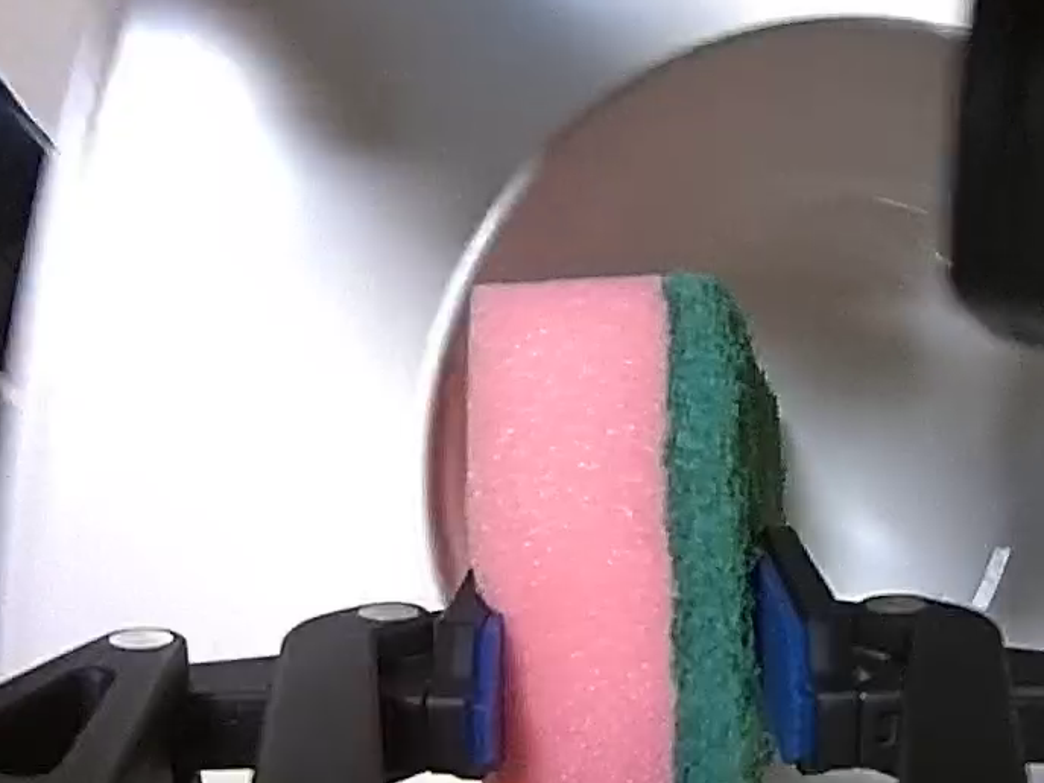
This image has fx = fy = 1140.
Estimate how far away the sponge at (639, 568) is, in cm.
12.0
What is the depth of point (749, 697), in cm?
11.1
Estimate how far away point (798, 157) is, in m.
0.23
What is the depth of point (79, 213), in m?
0.23
